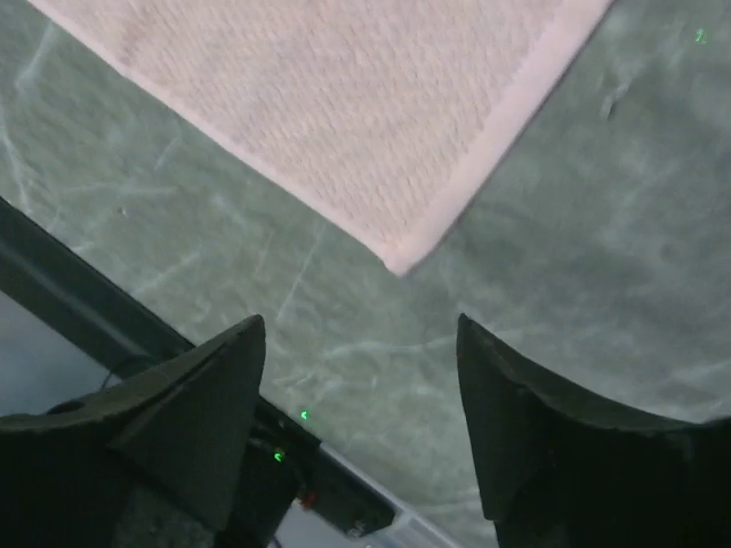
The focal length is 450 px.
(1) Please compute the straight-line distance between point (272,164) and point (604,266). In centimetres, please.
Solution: 14.8 cm
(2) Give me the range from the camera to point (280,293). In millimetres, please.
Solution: 254 mm
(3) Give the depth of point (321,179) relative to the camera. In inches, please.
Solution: 7.9 in
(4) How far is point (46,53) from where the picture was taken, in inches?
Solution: 8.8 in
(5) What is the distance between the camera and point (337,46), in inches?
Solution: 6.5 in
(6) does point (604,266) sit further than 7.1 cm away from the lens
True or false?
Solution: True
